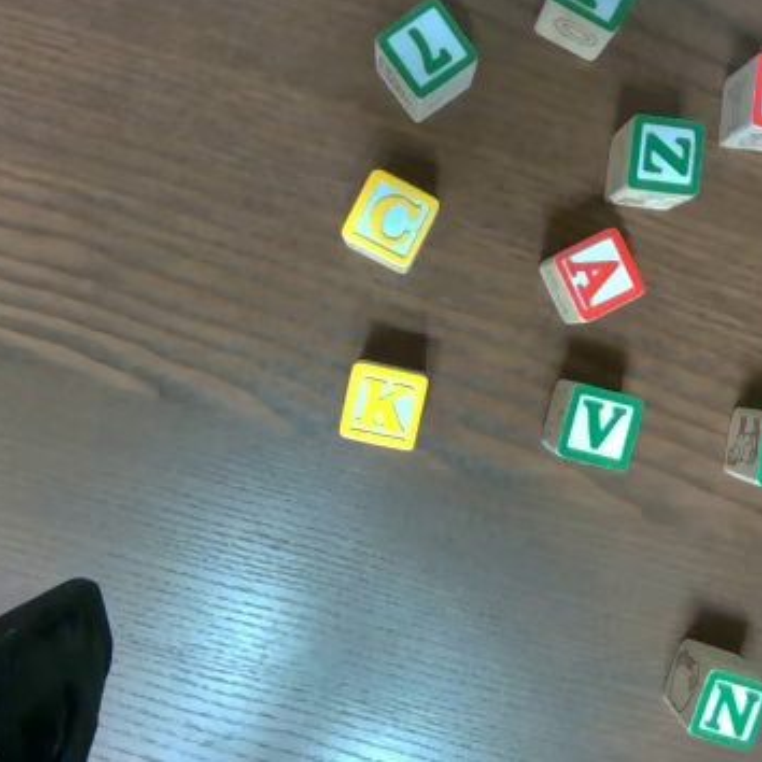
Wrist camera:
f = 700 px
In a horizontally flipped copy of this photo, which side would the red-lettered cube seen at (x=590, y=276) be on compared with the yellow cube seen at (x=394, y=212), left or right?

left

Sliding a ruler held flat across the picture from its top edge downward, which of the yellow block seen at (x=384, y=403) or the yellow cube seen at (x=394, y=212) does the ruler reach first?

the yellow cube

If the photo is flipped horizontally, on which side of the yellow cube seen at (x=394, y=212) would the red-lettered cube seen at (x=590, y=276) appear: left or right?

left

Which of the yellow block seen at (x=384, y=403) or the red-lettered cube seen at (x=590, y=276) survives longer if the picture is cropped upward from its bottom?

the red-lettered cube

